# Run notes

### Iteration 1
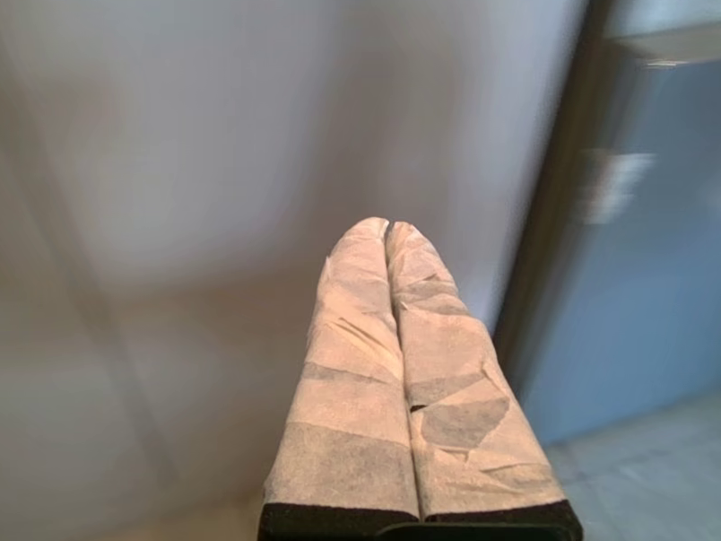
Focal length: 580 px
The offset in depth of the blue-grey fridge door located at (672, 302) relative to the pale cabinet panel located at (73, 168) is thirty-seven centimetres.
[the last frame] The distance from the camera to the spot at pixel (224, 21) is forty-seven centimetres.

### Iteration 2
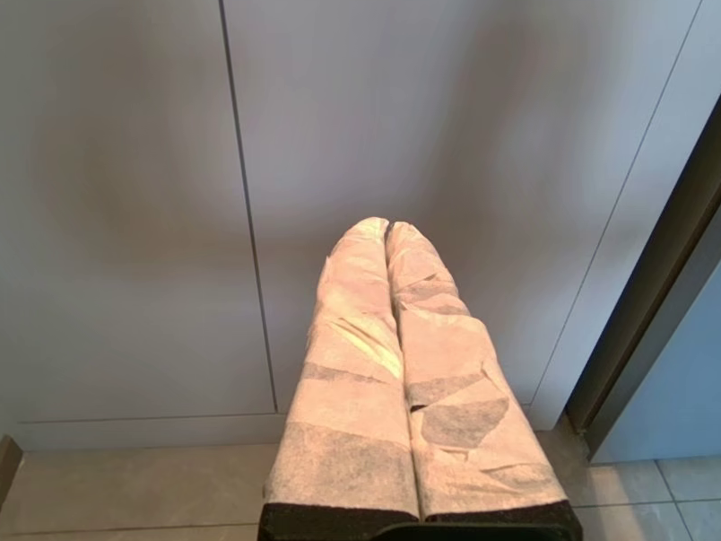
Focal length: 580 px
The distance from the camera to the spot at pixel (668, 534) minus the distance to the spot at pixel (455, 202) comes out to thirty-one centimetres.
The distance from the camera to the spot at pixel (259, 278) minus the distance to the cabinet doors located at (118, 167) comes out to fifteen centimetres.
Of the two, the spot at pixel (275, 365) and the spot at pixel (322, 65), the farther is the spot at pixel (275, 365).
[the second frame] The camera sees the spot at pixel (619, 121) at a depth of sixty-seven centimetres.
